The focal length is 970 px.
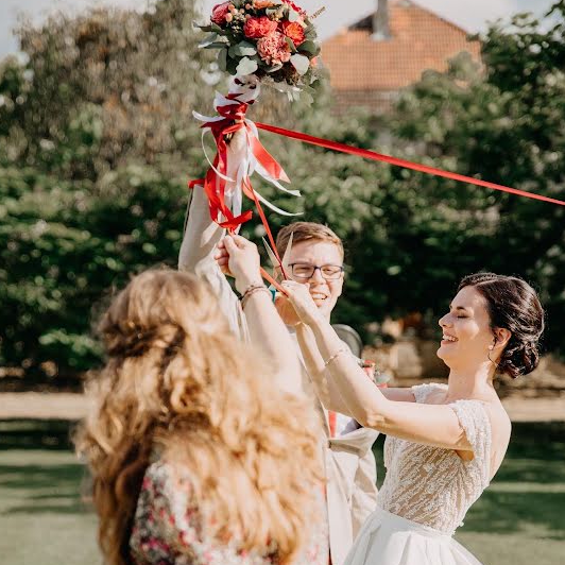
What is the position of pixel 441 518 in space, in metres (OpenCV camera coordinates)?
(0.50, 0.75, 3.06)

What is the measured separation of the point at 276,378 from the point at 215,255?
2.21 ft

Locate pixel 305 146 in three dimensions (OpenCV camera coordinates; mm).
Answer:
(374, -2234, 15919)

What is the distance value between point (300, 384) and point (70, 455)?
1240 cm

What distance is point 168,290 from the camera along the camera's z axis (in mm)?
2036

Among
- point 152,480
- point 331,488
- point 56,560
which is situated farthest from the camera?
point 56,560

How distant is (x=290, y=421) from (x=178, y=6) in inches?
592

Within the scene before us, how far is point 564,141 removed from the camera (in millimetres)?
13297

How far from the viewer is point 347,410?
2.83 m

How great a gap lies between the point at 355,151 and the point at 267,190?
11.2m

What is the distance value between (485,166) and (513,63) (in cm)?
190

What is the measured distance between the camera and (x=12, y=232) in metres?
14.9

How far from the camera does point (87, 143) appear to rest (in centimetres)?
1648

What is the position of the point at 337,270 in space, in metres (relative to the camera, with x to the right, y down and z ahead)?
(0.21, -0.05, 3.66)

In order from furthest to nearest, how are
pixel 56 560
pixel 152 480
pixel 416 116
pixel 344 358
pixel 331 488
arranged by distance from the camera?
pixel 416 116 > pixel 56 560 > pixel 331 488 > pixel 344 358 > pixel 152 480

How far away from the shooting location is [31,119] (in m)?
17.0

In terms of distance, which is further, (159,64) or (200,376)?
(159,64)

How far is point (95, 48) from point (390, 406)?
1483cm

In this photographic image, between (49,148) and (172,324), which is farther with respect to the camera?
(49,148)

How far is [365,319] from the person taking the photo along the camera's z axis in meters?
15.0

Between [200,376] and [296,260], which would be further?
[296,260]

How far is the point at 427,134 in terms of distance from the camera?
58.9ft

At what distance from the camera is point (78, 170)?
16839 mm
